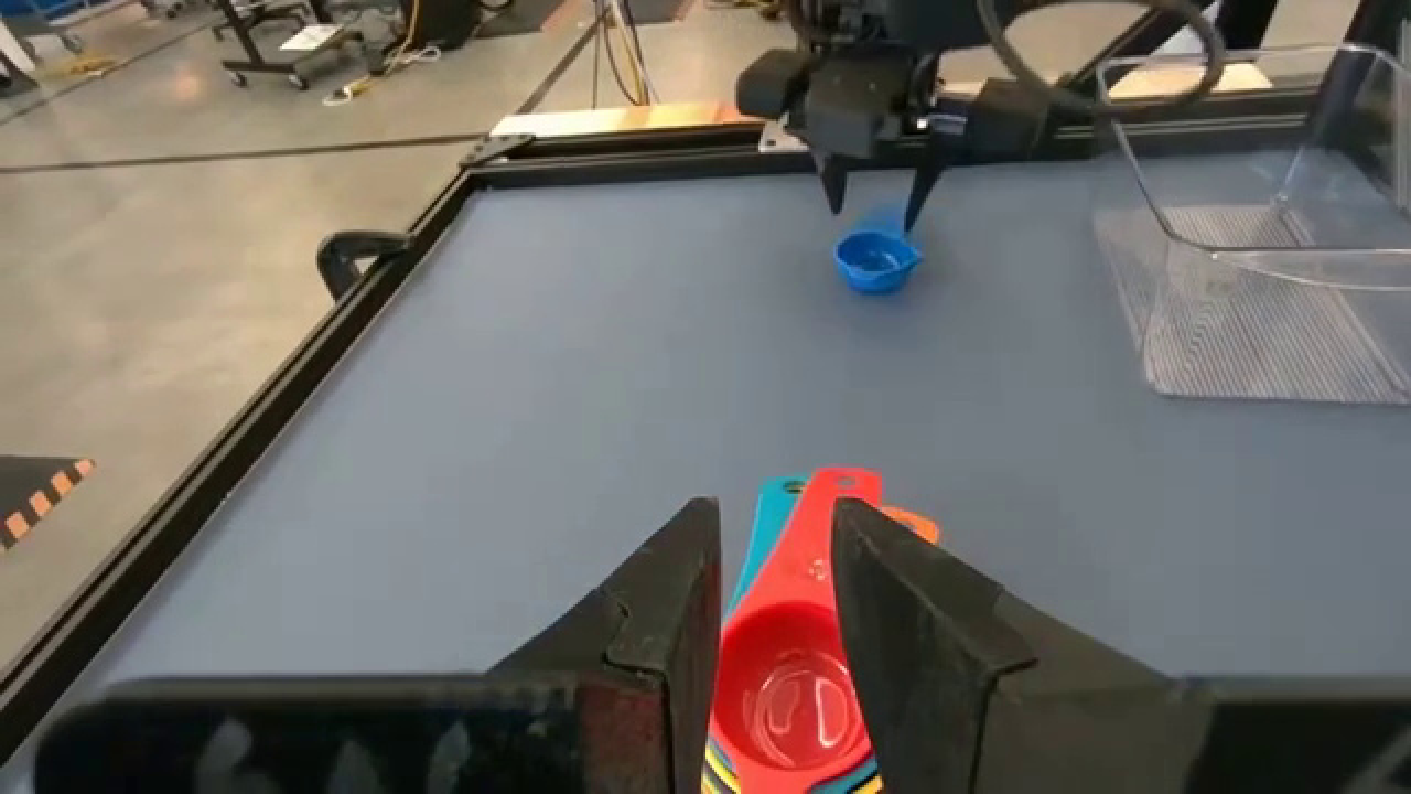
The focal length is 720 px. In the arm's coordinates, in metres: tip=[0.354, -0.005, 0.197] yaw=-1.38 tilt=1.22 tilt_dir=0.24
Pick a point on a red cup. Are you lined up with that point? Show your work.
Red cup: pixel (790, 689)
Where the gripper would land if lowered vertically: below the image
Gap right in the image ≈ -0.001 m
Gap up in the image ≈ 0.048 m
Image right, in the arm's axes = (cos(yaw), sin(yaw)) = (cos(-1.38), sin(-1.38)) = (0.190, -0.982)
Image up, in the arm's axes = (-sin(yaw), cos(yaw)) = (0.982, 0.190)
Move = gap right × image right + gap up × image up = -0.001 × (0.190, -0.982) + 0.048 × (0.982, 0.190) = (0.047, 0.010) m
New position = tip + move = (0.354, -0.005) + (0.047, 0.010) = (0.401, 0.005) m
Distance to move = √(0.047² + 0.010²) = 0.048 m
Lined up (within 0.02 m)? 0.048 ≥ 0.02, so no
